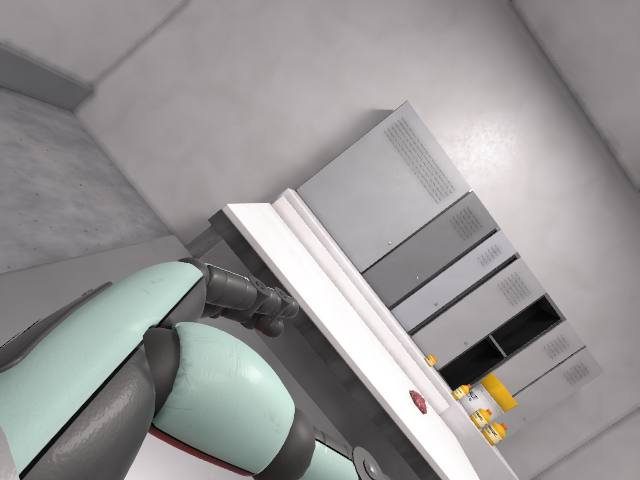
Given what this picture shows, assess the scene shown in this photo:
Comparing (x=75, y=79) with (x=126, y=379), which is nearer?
(x=126, y=379)

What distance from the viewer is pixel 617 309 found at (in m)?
2.691

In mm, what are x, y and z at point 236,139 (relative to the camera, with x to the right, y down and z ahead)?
(-649, -781, 2559)

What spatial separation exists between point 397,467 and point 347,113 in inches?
97.58

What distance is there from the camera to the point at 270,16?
8.051 feet

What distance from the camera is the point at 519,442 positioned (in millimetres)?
2833

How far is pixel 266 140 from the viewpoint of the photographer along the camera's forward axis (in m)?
2.558

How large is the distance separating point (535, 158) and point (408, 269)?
1341mm

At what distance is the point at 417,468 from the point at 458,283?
1.483 meters

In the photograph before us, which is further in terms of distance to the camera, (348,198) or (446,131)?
(446,131)

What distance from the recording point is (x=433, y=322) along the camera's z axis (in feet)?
8.036

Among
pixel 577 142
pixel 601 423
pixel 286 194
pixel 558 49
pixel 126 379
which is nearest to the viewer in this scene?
pixel 126 379

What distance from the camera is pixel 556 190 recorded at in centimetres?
258.4

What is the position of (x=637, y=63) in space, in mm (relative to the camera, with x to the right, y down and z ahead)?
(1905, -1059, 1977)

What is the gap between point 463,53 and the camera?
97.35 inches

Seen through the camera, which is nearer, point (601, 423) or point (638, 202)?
point (638, 202)

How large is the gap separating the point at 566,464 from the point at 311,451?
12.736 feet

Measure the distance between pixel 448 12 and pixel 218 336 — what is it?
3.075 m

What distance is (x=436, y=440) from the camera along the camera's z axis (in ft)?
4.714

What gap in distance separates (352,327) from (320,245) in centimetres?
56.8

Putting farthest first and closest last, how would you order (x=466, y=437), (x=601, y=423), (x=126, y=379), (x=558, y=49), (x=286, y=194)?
(x=601, y=423) → (x=558, y=49) → (x=466, y=437) → (x=286, y=194) → (x=126, y=379)

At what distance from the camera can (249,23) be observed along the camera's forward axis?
2461 millimetres

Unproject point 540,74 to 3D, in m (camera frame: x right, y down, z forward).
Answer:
(1.664, -1.249, 2.486)
